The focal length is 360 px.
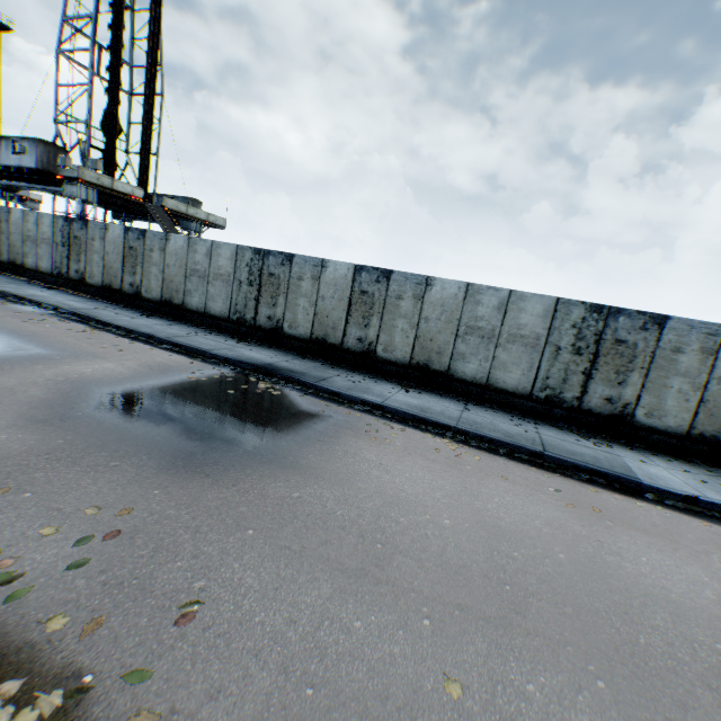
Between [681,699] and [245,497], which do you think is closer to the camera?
[681,699]

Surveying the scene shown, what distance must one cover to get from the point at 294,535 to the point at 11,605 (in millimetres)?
2293

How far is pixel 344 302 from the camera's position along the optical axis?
40.0 feet

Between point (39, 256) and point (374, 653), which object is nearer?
point (374, 653)

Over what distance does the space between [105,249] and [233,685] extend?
61.7 feet

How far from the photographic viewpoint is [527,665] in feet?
9.90

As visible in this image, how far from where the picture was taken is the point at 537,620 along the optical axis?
3502 millimetres

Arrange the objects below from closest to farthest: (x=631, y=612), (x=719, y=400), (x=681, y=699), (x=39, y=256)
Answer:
(x=681, y=699) < (x=631, y=612) < (x=719, y=400) < (x=39, y=256)

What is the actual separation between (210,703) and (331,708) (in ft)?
2.62

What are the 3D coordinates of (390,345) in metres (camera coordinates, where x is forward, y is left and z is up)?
(11.75, -0.97, 0.50)

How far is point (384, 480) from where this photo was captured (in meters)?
5.60

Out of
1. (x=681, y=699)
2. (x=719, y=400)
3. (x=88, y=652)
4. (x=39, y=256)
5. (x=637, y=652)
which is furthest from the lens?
(x=39, y=256)

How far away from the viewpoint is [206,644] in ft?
8.82

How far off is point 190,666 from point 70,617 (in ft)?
3.33

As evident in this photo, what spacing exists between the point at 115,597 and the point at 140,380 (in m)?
5.91

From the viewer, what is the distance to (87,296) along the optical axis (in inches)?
655

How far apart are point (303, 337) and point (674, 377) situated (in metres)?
10.7

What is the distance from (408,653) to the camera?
2.92 meters

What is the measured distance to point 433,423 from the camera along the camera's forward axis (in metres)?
8.43

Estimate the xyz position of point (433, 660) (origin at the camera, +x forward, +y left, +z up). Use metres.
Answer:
(2.90, -0.58, -2.42)

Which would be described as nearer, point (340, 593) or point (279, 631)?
point (279, 631)

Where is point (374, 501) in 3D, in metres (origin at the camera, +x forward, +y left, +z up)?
(4.97, -0.19, -1.95)

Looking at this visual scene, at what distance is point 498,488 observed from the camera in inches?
239
